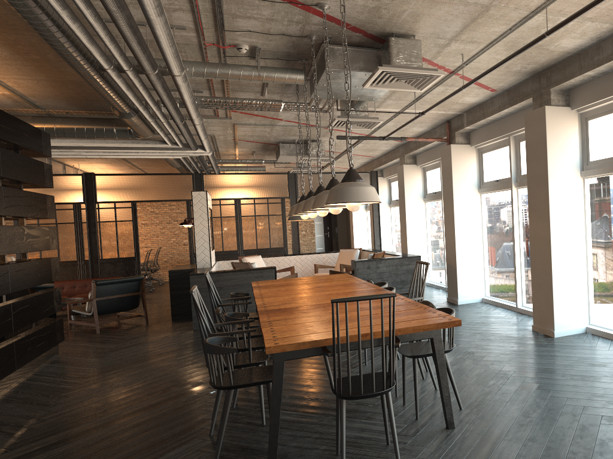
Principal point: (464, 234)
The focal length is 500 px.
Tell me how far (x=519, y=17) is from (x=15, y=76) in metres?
5.10

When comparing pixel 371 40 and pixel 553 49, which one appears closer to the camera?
pixel 371 40

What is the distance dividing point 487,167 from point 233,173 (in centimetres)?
632

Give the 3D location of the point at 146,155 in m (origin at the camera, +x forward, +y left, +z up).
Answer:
(8.04, 5.14, 1.29)

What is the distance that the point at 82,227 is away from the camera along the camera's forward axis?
432 inches

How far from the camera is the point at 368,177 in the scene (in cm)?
1251

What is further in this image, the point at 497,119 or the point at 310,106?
the point at 497,119

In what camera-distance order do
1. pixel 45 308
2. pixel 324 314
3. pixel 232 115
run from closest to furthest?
pixel 324 314, pixel 45 308, pixel 232 115

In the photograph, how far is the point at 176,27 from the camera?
4.02m

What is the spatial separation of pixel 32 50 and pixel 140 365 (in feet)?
10.6

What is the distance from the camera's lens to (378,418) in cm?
362

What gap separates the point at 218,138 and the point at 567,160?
6.52 m

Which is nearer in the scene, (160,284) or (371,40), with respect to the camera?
(371,40)

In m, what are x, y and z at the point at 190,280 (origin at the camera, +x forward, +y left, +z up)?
(7.22, 3.97, -0.67)

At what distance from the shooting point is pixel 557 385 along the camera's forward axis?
4142 mm

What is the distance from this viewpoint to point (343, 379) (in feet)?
10.1

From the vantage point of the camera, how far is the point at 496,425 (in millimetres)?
3407

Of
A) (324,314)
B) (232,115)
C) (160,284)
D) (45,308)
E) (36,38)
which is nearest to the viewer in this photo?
(324,314)

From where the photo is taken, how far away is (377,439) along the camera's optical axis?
3273 mm

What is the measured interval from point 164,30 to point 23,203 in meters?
3.71

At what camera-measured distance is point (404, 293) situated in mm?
4973

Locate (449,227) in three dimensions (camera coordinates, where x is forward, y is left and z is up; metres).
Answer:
(8.46, 0.25, 0.12)

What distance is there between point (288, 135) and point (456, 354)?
5.79 meters
